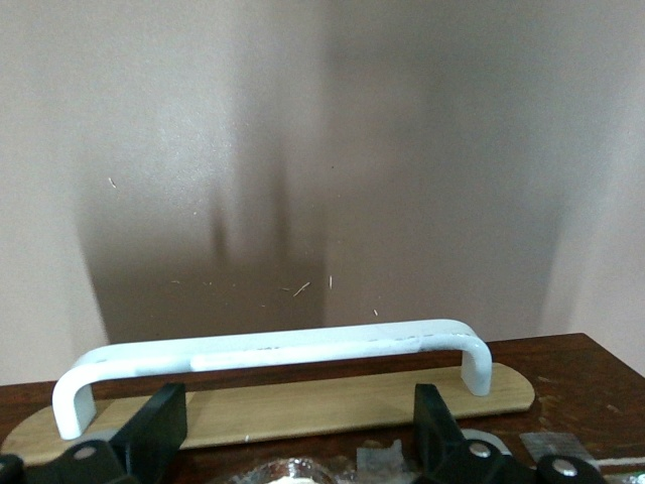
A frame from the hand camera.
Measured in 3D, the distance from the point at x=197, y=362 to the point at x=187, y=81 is 17.9 cm.
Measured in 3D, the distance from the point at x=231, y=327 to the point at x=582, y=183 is 29.3 cm.
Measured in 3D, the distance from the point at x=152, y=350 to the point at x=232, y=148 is 15.2 cm.
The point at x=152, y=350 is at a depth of 14.7 cm.
